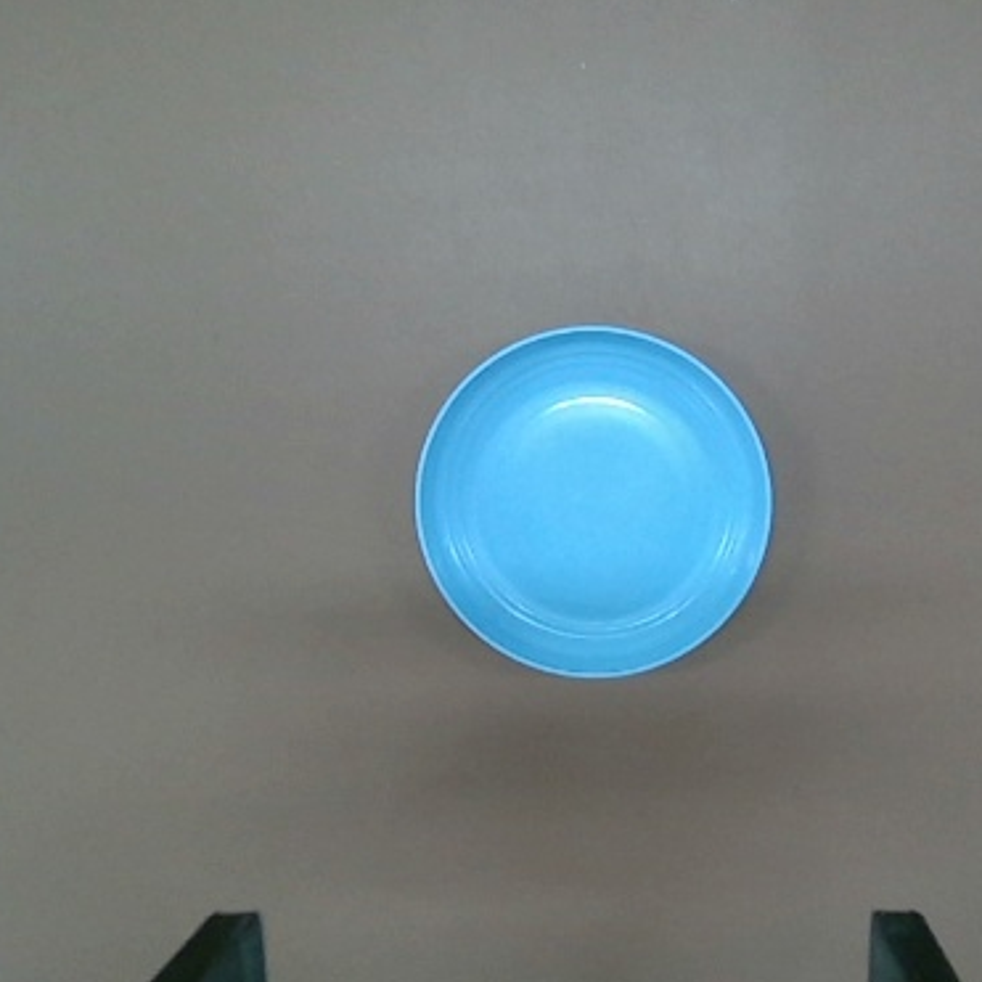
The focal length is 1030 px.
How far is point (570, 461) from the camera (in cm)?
58.4
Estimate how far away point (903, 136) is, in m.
0.561
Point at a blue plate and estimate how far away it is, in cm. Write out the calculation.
Position in the image: (591, 501)
Edge pixels: (416, 501), (774, 501)
Apparent size = 774 − 416 = 358 px
Physical size ≈ 19.8 cm
Depth = focal length × physical size / apparent size = 1030 × 19.8 / 358 = 57.0 cm
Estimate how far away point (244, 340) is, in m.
0.572
